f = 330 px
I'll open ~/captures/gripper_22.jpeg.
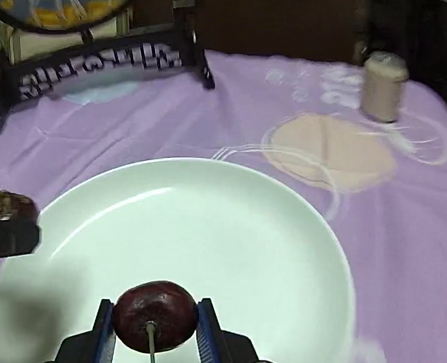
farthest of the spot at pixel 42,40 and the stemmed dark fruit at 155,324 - The spot at pixel 42,40.
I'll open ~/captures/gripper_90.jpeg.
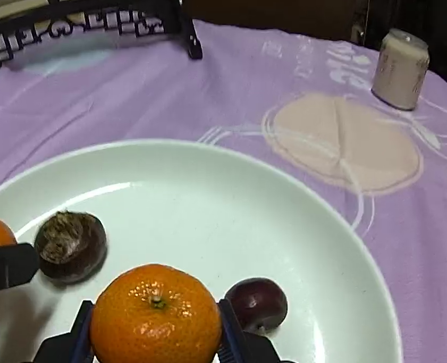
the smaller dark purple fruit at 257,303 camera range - 13.8 cm.
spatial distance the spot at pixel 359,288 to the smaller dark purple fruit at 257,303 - 5.8 cm.
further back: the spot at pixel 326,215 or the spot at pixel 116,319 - The spot at pixel 326,215.
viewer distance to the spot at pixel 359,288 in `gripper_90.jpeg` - 15.3 cm.
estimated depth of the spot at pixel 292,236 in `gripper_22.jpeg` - 25.4 cm.
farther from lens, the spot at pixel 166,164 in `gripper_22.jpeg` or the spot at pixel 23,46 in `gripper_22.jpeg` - The spot at pixel 23,46 in `gripper_22.jpeg`.
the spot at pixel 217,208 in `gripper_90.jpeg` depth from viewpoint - 20.3 cm.
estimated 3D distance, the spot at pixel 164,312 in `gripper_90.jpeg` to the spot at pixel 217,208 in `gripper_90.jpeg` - 11.4 cm.
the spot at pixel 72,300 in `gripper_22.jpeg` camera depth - 21.6 cm.
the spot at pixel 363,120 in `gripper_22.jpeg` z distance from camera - 44.0 cm.
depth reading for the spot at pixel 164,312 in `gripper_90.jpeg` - 9.2 cm.
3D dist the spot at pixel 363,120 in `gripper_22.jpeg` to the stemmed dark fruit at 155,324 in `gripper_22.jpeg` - 43.0 cm.
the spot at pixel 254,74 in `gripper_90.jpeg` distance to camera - 39.1 cm.
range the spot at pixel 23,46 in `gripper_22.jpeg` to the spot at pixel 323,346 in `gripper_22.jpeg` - 160.2 cm.
